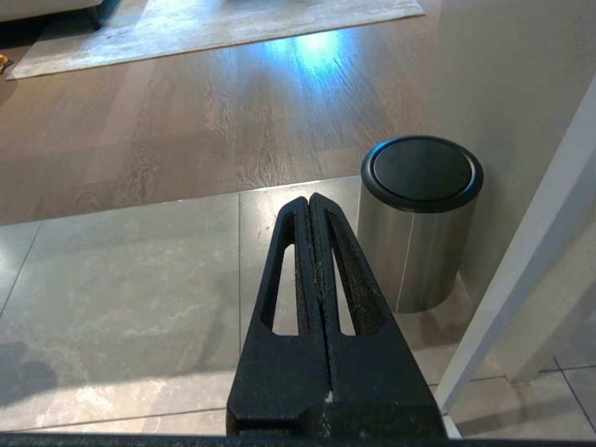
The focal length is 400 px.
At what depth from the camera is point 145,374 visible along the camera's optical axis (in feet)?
2.639

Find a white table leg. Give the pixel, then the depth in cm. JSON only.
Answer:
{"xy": [561, 218], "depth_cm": 27.0}

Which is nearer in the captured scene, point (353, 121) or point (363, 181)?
point (363, 181)

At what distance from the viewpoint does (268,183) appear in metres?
1.164

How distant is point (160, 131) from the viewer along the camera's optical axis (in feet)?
4.556

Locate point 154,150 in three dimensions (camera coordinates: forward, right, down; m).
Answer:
(1.319, -0.484, -0.245)

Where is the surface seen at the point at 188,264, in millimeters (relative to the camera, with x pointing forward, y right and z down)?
(985, -276, 105)

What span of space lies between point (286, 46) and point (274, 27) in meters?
0.223

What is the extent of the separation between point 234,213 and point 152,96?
78.4cm

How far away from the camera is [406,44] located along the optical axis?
64.88 inches

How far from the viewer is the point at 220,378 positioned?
0.786 meters

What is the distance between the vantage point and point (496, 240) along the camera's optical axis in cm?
72.3

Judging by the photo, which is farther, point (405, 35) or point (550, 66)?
point (405, 35)

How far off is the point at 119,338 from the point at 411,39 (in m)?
1.569

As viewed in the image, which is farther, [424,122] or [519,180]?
[424,122]

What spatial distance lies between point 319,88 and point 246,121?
0.317 m

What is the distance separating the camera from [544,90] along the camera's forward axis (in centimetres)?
54.2

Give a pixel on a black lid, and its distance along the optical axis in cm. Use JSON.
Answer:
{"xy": [423, 170], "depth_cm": 71.1}

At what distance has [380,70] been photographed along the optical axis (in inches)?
60.38
